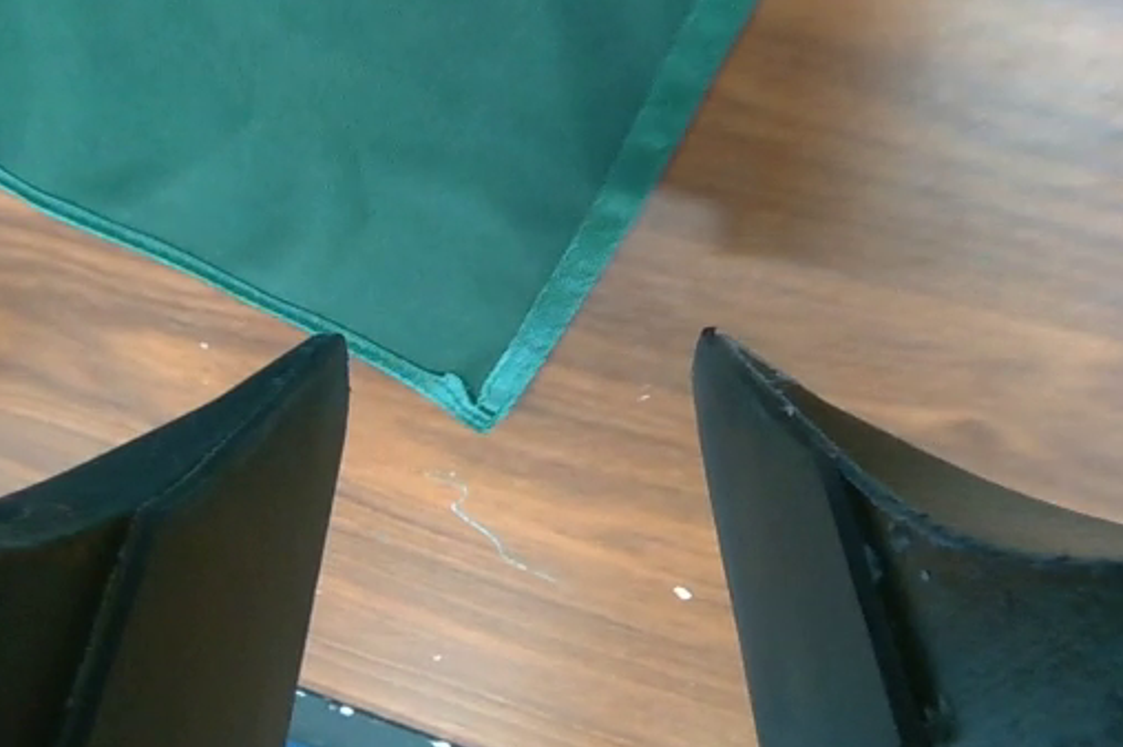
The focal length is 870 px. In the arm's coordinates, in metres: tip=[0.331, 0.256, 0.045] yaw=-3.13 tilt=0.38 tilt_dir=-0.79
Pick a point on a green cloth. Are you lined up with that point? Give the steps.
Green cloth: pixel (343, 7)
Spot straight below the gripper: (562, 248)
Error right in the image ≈ -0.040 m
Error up in the image ≈ 0.046 m
Image right, in the arm's axes = (cos(yaw), sin(yaw)) = (cos(-3.13), sin(-3.13)) = (-1.000, -0.012)
Image up, in the arm's axes = (-sin(yaw), cos(yaw)) = (0.012, -1.000)
Move = error right × image right + error up × image up = -0.040 × (-1.000, -0.012) + 0.046 × (0.012, -1.000) = (0.041, -0.046) m
Goal = tip + move = (0.331, 0.256) + (0.041, -0.046) = (0.372, 0.210) m
Length of the move = √(0.041² + (-0.046)²) = 0.062 m
Lined up (within 0.02 m)? 0.062 ≥ 0.02, so no
